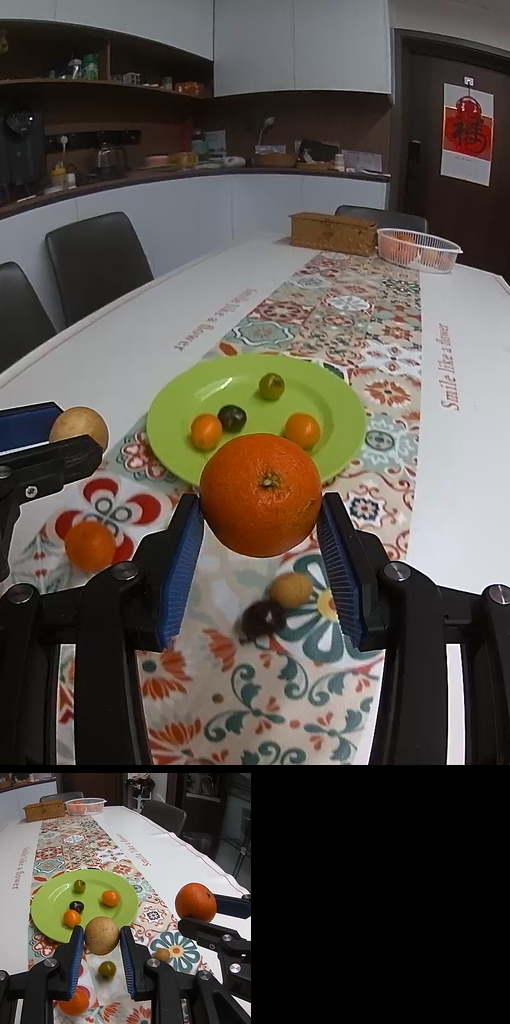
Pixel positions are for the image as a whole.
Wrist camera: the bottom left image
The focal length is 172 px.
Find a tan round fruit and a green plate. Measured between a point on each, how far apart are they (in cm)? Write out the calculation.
Tan round fruit: at (101, 939), depth ≈ 11.1 cm
Green plate: at (48, 912), depth ≈ 32.8 cm
Offset in the image plane ≈ 10.8 cm
Depth offset = 32.8 - 11.1 = 21.7 cm
Total distance = √(offset in the image plane² + depth offset²) = √(10.8² + 21.7²) = 24.2 cm
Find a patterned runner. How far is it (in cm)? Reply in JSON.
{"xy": [76, 845], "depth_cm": 60.5}
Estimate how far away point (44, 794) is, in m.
1.664
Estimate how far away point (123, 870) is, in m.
0.462
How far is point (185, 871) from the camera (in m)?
0.458
